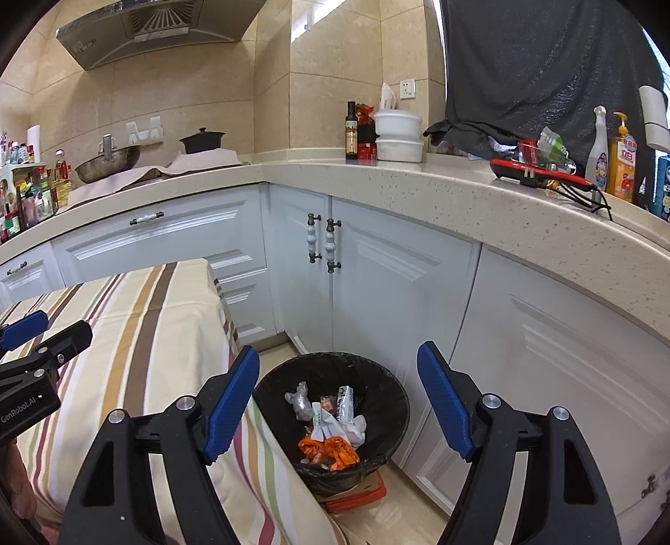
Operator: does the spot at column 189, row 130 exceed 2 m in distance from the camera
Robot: no
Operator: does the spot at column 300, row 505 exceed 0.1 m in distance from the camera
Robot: yes
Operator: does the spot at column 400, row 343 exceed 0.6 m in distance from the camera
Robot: no
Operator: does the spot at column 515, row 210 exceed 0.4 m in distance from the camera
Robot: no
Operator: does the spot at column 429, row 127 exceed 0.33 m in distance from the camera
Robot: yes
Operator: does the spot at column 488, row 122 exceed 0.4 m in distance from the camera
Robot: yes
